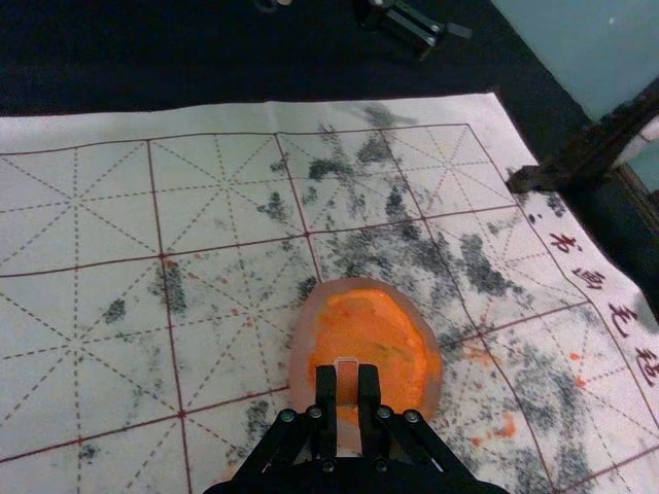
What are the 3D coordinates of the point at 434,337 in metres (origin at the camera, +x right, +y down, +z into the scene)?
(0.067, 0.057, 0.254)

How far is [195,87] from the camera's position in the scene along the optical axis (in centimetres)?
34.2

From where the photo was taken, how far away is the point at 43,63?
1.052ft

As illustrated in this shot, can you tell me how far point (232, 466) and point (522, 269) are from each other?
0.25 metres

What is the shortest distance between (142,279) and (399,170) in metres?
0.22

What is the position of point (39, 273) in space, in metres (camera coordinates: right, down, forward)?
(-0.171, 0.016, 0.239)

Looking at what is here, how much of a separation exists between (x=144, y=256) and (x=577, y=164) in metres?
0.35

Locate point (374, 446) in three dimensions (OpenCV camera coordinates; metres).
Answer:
(0.016, 0.066, 0.134)

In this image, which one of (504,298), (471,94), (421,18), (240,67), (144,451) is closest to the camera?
(144,451)

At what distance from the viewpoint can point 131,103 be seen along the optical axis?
318 millimetres

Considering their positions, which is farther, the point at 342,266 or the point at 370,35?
the point at 370,35

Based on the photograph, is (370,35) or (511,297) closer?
(511,297)

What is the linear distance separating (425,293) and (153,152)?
224mm

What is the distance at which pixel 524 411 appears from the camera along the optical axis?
252 millimetres

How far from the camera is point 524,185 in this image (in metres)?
0.35

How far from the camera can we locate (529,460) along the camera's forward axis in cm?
23.9

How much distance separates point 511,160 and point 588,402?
0.720 ft

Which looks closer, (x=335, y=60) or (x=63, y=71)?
(x=63, y=71)

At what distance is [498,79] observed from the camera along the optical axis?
448 millimetres

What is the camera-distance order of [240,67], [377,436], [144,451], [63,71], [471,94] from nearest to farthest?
1. [377,436]
2. [144,451]
3. [63,71]
4. [240,67]
5. [471,94]

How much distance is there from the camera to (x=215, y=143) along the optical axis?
31.5cm

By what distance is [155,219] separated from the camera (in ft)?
0.89

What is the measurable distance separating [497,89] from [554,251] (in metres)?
0.20
